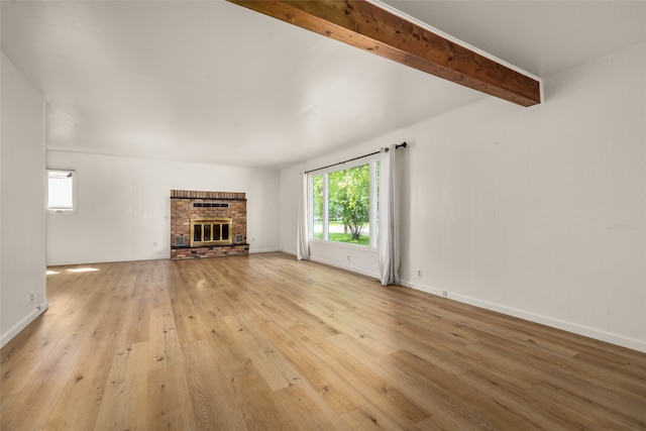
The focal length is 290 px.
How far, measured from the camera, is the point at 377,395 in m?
1.81

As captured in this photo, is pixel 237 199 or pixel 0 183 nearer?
pixel 0 183

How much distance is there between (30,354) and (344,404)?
2.55m

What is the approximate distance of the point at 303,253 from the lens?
744cm

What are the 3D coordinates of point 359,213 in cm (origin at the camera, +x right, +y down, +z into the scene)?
(74, -4, 584)

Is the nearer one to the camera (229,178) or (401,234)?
(401,234)

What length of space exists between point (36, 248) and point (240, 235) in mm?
5300

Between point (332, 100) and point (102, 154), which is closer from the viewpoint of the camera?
point (332, 100)

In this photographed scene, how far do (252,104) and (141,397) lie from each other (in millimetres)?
3169

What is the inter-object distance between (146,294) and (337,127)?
3.79 m

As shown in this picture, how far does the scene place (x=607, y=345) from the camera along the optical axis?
2508mm

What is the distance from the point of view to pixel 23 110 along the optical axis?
2.93 meters

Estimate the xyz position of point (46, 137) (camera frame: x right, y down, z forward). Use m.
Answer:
(-5.06, -1.42, 5.30)

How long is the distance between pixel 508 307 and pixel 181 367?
336 cm

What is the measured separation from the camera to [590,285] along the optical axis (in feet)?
8.84

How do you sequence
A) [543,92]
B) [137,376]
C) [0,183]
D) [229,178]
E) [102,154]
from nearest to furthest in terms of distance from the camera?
[137,376] < [0,183] < [543,92] < [102,154] < [229,178]

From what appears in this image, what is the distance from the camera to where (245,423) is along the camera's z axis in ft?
5.08

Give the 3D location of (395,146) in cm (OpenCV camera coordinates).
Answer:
(116, -111, 466)

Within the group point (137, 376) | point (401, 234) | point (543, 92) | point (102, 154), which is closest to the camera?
point (137, 376)

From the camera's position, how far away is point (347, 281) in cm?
499

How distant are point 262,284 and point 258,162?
12.9ft

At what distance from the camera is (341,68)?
276 cm

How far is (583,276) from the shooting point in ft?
8.98
